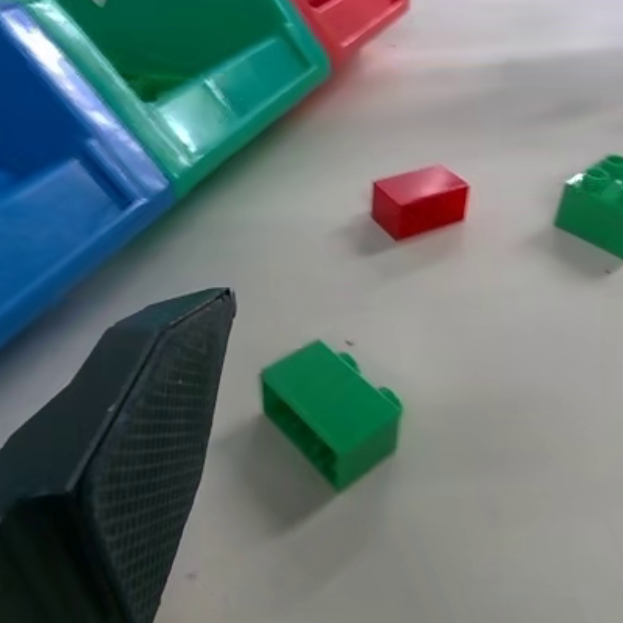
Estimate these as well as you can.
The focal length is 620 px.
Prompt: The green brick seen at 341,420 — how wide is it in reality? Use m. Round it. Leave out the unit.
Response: 0.02

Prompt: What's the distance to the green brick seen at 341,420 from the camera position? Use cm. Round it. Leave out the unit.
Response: 14

